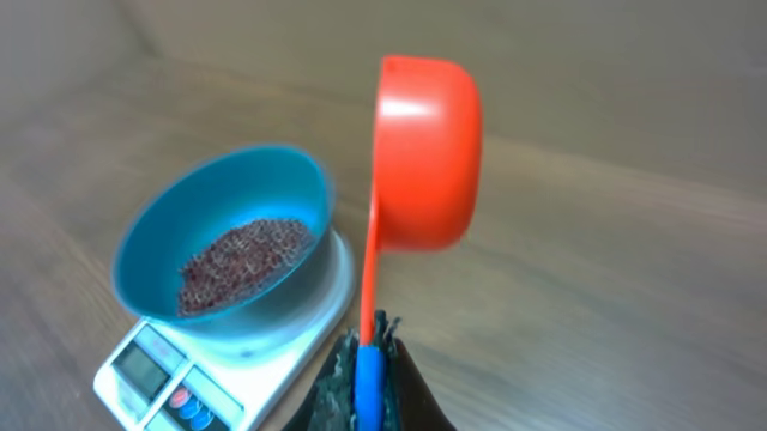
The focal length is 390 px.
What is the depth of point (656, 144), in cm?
35.5
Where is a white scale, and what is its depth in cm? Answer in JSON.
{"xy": [180, 382], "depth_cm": 30.0}
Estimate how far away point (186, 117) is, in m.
0.649
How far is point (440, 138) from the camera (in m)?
0.096
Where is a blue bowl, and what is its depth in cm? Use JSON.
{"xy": [265, 181], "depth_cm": 35.9}
